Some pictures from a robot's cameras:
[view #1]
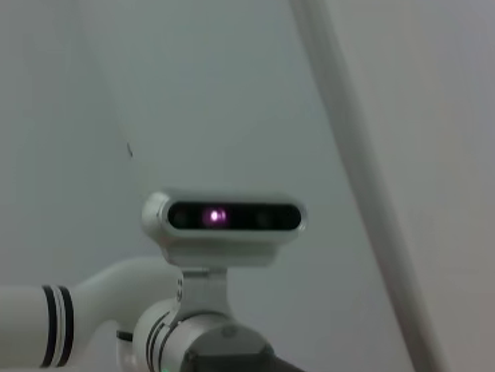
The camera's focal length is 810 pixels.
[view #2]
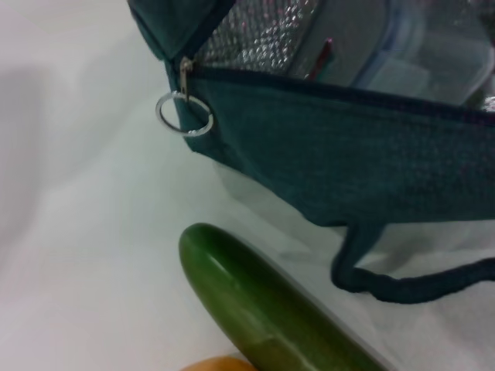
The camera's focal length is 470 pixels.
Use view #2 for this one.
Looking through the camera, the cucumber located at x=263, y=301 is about 0.8 feet away.
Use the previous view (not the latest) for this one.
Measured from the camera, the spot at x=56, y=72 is 4.2 feet away.
